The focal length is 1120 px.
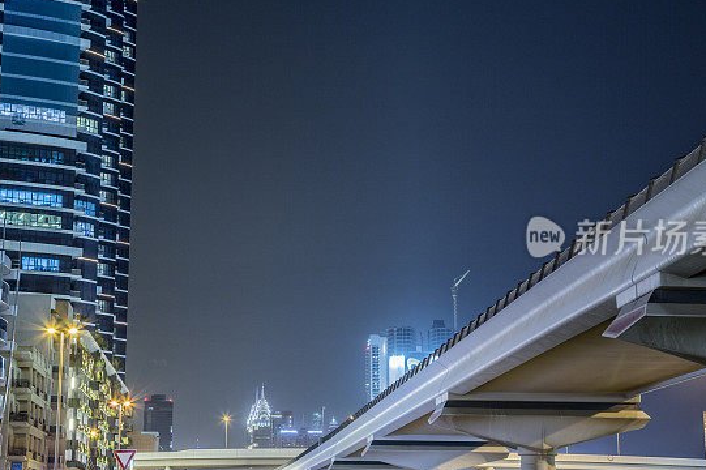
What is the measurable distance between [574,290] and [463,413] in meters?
18.7

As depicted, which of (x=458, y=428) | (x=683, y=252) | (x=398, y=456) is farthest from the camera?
(x=398, y=456)

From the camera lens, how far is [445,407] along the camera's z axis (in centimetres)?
4943

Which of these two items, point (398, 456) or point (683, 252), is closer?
point (683, 252)

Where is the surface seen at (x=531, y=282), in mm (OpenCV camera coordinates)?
(5808, 1551, 36733)

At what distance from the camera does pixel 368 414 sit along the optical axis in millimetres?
70319

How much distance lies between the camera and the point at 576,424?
49417 millimetres

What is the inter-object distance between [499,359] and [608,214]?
11022 mm

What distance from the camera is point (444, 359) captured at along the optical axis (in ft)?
165

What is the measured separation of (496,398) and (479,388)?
132 centimetres

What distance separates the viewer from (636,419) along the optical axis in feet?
159

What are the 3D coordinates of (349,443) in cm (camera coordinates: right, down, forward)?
(-28, 1447, 7776)

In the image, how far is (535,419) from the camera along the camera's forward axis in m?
49.8

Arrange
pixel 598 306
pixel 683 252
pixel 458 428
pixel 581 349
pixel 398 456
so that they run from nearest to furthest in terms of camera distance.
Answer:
pixel 683 252
pixel 598 306
pixel 581 349
pixel 458 428
pixel 398 456

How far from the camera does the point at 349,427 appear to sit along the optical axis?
78.3 metres

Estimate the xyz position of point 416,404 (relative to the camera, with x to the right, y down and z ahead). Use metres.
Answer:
(3.16, 8.39, 55.70)

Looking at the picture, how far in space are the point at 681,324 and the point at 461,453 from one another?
45.2 meters

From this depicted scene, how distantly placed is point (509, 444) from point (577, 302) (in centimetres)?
2179

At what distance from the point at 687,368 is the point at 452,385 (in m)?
11.7

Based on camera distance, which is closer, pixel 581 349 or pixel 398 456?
pixel 581 349

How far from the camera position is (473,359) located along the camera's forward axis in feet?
146

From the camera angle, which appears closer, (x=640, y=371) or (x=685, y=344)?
(x=685, y=344)

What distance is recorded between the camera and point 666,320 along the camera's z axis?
26.6 m
